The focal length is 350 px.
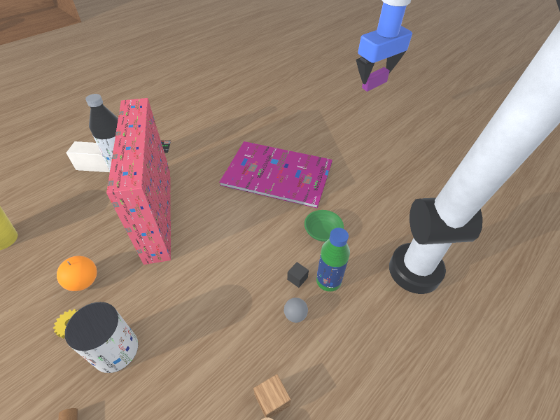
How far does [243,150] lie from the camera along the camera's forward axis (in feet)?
3.05

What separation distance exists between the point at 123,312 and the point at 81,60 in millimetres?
1053

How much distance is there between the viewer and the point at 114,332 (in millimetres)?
511

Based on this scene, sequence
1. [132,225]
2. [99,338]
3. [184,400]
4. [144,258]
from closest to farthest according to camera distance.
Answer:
[99,338], [184,400], [132,225], [144,258]

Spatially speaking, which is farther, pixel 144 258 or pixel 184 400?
pixel 144 258

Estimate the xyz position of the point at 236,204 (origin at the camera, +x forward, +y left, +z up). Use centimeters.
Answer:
(81.8, 10.0, 1.2)

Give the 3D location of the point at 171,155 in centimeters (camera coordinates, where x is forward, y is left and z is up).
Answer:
(93.1, 28.9, 14.6)

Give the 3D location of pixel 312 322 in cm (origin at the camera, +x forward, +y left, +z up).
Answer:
(63.3, -5.9, -20.3)

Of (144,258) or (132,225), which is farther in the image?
(144,258)

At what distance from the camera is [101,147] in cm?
79.5

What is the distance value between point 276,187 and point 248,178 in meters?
0.07

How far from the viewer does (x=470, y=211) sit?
1.655 feet

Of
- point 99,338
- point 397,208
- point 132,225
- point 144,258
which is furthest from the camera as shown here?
point 397,208

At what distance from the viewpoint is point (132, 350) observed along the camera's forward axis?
57.5 centimetres

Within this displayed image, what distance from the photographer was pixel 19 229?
0.76 meters

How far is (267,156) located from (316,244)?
29.3 centimetres

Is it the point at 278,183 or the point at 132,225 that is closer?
the point at 132,225

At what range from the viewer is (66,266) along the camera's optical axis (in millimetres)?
634

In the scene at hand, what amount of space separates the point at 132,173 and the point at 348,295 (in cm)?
44.4

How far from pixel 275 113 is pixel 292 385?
0.76 m

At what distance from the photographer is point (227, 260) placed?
71.7cm

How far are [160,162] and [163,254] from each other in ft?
0.68

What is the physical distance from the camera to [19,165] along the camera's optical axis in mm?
897
